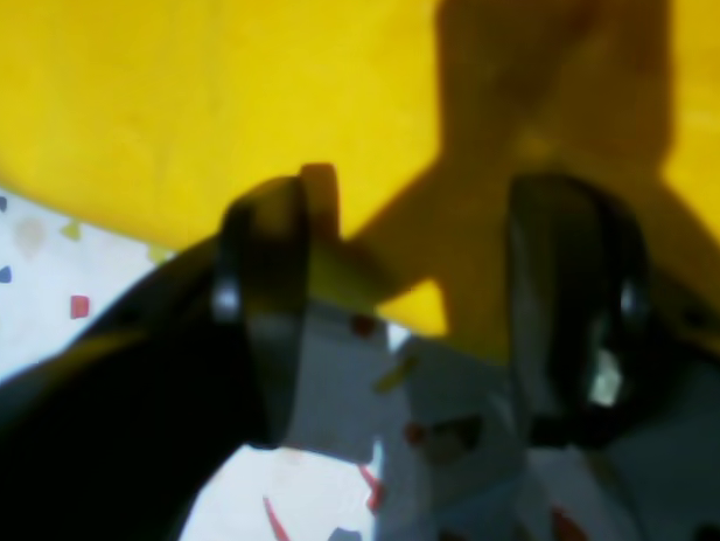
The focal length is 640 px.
What's the depth to pixel (314, 158) in inches? -> 5.4 inches.
Am I right that pixel (678, 474) is closer to the camera than pixel (76, 310), or not? -> Yes.
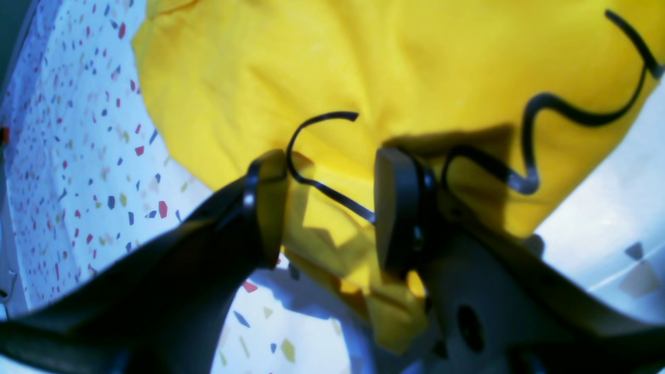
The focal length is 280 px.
What's the depth to pixel (415, 238) in inches? -> 3.4 inches.
Am I right that pixel (539, 157) is closer to the camera than pixel (533, 308), or not? -> No.
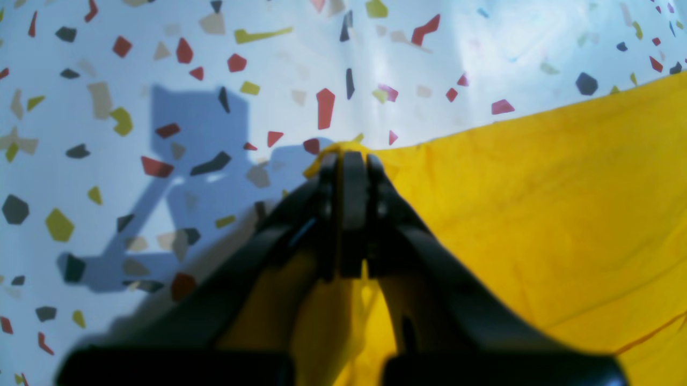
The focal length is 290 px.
What's the depth to pixel (129, 76) in inches? -> 5.4 inches.
Am I right that pixel (60, 87) is closer to the camera than pixel (649, 166), or not? -> Yes.
